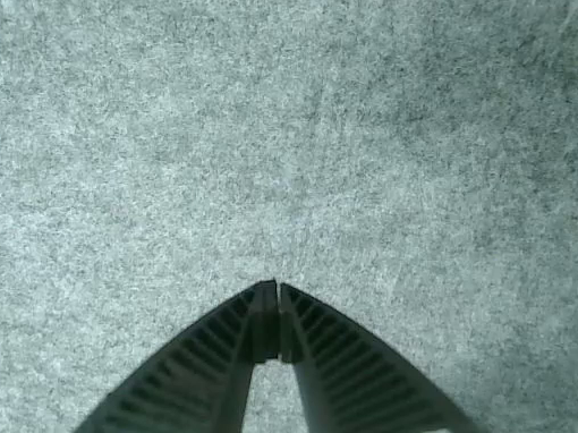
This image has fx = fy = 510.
In this picture, how far from the camera is point 185,134? Answer in cm. Tell me briefly.
=> The camera is 22.7 centimeters from point 185,134.
In this picture, how far from the camera is point 476,129? Answer in cm. Tell me briefly.
=> The camera is 21.7 centimeters from point 476,129.
In this picture, how far from the camera is point 316,276? Answer in cm. Tell me briefly.
=> The camera is 23.8 centimeters from point 316,276.
In this picture, how far from the camera is point 108,256? Answer in cm. Tell me briefly.
=> The camera is 24.4 centimeters from point 108,256.
In this picture, how far from the camera is point 537,91? Answer in cm. Tell me briefly.
=> The camera is 21.1 centimeters from point 537,91.
